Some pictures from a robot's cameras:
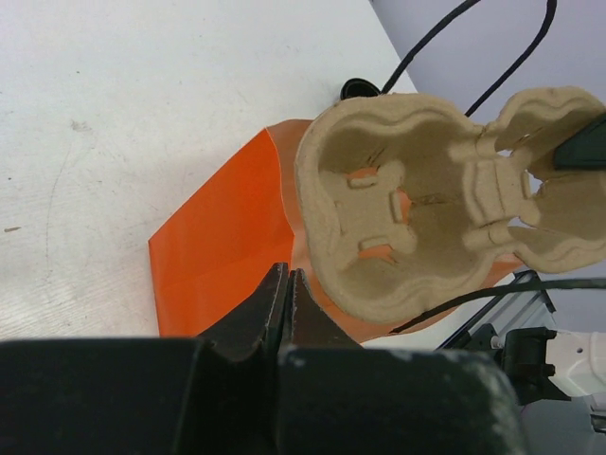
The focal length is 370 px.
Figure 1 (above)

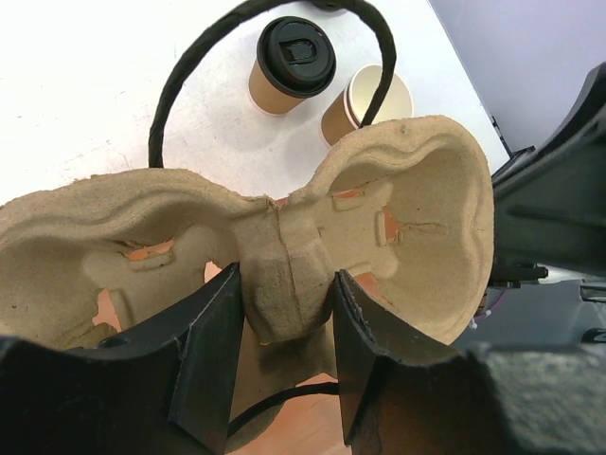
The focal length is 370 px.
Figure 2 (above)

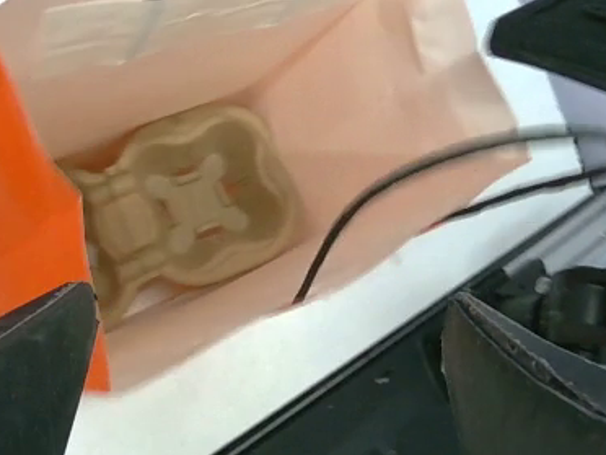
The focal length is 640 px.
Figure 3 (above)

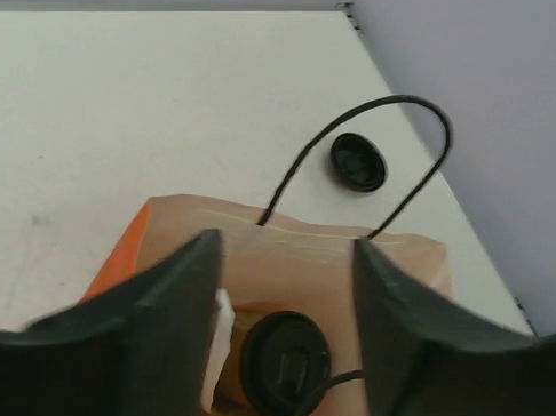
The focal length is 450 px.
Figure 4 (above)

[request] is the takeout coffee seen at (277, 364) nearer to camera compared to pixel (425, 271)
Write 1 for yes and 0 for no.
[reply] 0
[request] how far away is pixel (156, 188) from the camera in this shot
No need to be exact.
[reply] 52 cm.
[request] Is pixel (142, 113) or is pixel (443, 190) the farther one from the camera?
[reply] Pixel (443, 190).
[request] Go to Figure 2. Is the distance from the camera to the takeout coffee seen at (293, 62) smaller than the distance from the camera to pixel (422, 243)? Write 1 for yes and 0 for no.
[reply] 0
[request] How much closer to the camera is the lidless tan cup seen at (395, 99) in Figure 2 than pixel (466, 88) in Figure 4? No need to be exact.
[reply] 31 cm.
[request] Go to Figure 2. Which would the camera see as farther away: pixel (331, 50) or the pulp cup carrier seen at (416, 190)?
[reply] Pixel (331, 50).
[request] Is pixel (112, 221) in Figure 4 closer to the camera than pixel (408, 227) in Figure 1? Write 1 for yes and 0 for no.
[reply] 0
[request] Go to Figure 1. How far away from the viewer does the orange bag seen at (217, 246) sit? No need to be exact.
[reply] 25 cm.
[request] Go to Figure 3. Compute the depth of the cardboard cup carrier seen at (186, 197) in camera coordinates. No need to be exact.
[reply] 42 cm.
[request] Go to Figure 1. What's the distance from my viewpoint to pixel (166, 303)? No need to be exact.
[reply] 34 cm.
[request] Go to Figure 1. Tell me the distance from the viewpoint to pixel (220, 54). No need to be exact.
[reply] 53 cm.
